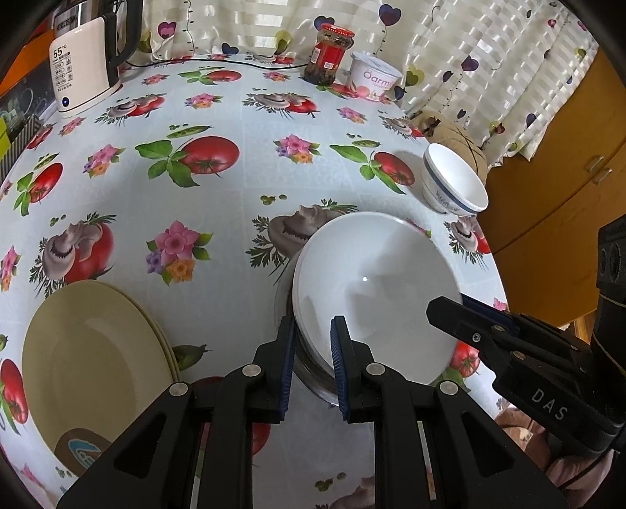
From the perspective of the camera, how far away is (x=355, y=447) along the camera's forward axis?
148 mm

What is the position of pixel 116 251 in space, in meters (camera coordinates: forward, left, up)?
(0.157, 0.168, 0.010)

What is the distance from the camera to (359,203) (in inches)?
10.08

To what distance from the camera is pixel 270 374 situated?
78 mm

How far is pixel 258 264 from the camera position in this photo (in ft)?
0.63

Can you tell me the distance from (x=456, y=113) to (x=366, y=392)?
3.155ft

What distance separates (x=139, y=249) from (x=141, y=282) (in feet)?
0.10

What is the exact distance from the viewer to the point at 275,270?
7.67 inches

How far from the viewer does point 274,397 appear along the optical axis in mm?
70

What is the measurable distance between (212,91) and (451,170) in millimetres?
391

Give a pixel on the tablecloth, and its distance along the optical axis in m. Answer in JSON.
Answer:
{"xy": [235, 219], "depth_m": 0.204}

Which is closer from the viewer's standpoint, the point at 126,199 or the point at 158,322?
the point at 158,322

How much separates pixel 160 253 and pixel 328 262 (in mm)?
136

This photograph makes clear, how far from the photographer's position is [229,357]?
0.16 meters

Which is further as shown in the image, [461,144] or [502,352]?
[461,144]

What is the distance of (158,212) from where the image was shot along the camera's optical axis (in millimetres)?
184

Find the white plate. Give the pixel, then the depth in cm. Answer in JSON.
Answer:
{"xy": [376, 282], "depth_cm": 17.1}

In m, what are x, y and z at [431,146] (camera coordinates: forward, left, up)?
(0.263, -0.158, 0.153)

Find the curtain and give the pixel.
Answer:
(489, 59)

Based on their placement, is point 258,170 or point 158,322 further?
point 258,170
